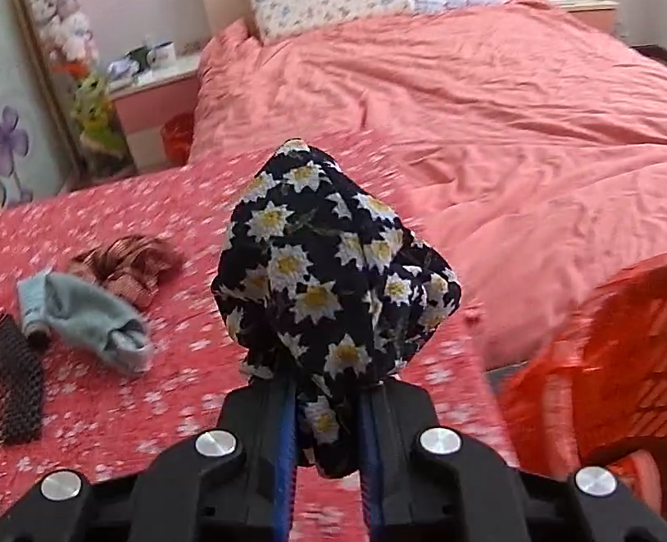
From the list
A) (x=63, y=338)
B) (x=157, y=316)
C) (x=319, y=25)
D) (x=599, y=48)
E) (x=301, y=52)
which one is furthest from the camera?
(x=319, y=25)

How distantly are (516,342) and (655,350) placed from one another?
256 millimetres

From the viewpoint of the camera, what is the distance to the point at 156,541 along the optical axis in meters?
0.057

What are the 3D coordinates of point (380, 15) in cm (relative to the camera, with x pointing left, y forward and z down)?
(-19.3, 184.2, -102.3)

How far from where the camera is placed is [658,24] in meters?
2.267

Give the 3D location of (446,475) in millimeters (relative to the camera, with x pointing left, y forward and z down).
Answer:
(-18, 74, 32)

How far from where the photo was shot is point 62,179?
2122 millimetres

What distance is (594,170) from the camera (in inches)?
32.77

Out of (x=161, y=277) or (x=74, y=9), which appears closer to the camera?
(x=161, y=277)

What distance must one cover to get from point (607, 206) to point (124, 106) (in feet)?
6.004

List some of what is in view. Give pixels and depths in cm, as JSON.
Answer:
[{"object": "brown striped scrunchie", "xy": [128, 260], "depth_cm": 35.7}, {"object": "pink duvet", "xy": [537, 111], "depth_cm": 106.5}, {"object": "light blue sock", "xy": [93, 323], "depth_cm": 30.0}]

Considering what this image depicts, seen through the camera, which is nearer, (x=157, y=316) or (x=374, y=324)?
(x=374, y=324)

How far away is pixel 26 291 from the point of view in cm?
37.6

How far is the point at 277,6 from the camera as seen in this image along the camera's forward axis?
1.798 meters

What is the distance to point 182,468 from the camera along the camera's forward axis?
7.3 centimetres

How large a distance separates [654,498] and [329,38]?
5.817 ft

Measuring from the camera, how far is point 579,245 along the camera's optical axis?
0.676m

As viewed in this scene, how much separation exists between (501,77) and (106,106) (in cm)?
169.6
